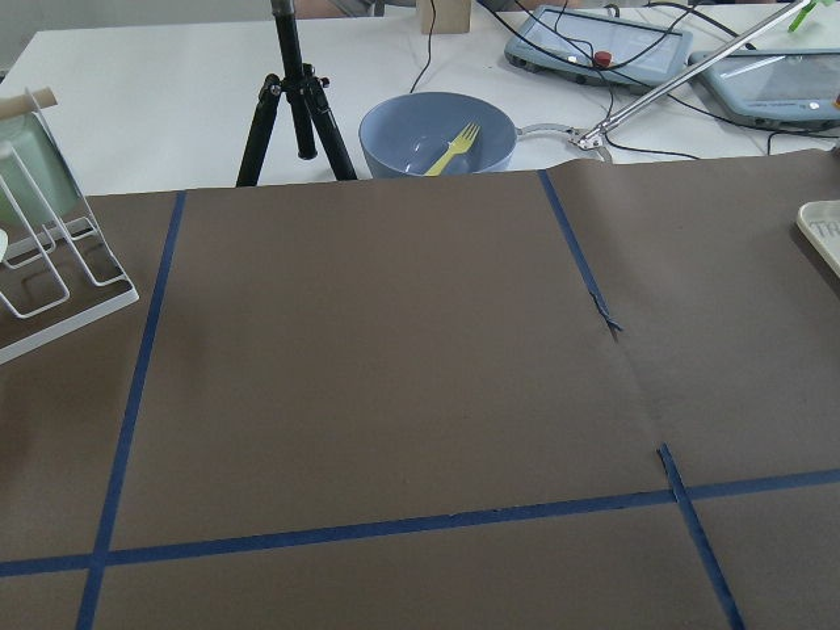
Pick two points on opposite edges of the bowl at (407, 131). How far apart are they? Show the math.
Real span ≈ 19.3 cm
Edges: (360, 137), (515, 129)
Span in pixels = √((515 - 360)² + (137 - 129)²) = 155 px
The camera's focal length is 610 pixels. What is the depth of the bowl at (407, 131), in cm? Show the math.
Distance from the camera = focal length × real span / span in pixels = 610 × 19.3 / 155 = 76.0 cm
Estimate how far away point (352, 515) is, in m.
0.422
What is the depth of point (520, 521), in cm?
42.1
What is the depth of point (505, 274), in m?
0.580
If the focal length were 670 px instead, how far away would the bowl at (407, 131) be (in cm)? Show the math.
Distance from the camera = focal length × real span / span in pixels = 670 × 19.3 / 155 = 83.4 cm
